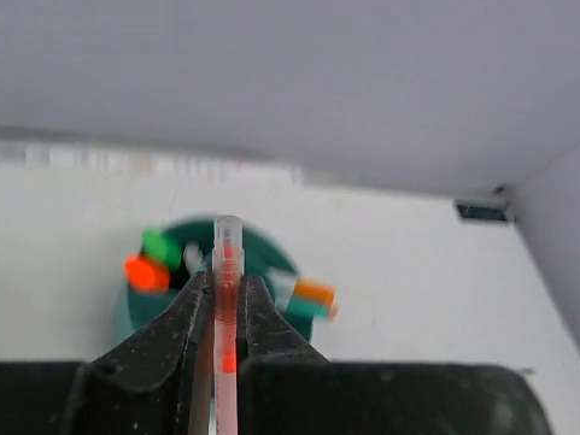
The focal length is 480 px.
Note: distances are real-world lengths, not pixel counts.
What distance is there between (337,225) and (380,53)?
7.87 inches

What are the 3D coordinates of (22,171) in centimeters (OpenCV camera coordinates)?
(-25.5, -4.4, 42.9)

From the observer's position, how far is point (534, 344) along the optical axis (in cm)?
63.0

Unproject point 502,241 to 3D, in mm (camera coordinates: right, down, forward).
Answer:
(307, 36, 714)

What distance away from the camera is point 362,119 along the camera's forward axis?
58.1 cm

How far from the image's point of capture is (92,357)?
37.3 centimetres

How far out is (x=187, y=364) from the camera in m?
0.077

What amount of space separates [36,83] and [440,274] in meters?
0.509

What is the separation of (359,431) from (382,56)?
1.652ft

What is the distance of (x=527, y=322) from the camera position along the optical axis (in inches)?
25.42

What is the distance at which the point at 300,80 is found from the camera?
0.503 metres

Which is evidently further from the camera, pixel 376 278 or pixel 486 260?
pixel 486 260

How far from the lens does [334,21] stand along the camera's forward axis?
44.2 centimetres

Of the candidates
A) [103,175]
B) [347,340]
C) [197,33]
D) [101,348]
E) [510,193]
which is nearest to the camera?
[101,348]

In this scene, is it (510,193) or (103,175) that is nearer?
(103,175)

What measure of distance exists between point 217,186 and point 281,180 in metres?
0.095

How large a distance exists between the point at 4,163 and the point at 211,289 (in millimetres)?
397

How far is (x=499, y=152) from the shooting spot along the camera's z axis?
0.711 metres

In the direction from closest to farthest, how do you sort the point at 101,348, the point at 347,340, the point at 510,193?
1. the point at 101,348
2. the point at 347,340
3. the point at 510,193

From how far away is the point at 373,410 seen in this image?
0.107ft

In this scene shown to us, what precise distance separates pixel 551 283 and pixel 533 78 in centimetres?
33.3

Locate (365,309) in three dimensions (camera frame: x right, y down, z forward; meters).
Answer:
(0.084, 0.102, 0.533)

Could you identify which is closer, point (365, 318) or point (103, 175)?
point (103, 175)
